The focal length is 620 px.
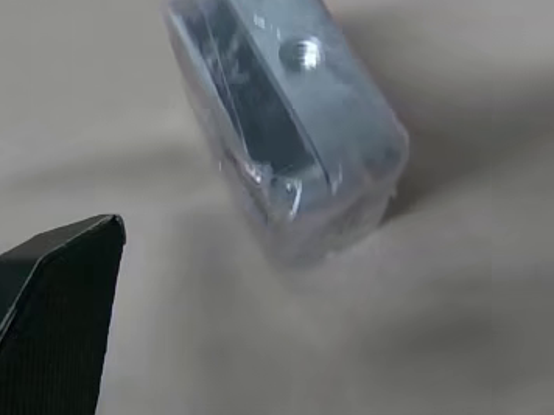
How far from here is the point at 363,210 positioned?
0.102m

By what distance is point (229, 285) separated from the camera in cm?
11.9

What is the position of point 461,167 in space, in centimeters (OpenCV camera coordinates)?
(3.7, -0.8, 12.3)

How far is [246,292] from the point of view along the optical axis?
0.118 m

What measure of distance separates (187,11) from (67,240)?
0.142 ft

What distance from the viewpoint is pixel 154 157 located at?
128 mm

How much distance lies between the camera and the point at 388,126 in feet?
0.304

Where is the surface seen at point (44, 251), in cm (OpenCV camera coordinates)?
(-2.8, 0.5, 7.6)

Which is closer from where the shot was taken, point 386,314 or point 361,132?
point 361,132

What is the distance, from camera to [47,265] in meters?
0.073

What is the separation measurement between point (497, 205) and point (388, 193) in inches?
1.22

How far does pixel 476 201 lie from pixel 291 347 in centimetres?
4.6

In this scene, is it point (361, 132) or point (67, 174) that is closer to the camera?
point (361, 132)

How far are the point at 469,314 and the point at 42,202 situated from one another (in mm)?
86

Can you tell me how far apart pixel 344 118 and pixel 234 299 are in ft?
0.143

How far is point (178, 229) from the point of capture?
0.123 metres

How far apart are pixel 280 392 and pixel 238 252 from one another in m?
0.027

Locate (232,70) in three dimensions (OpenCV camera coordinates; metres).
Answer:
(-0.007, -0.022, 0.099)

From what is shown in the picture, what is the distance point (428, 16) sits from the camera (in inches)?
5.29

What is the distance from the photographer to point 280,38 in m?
0.098
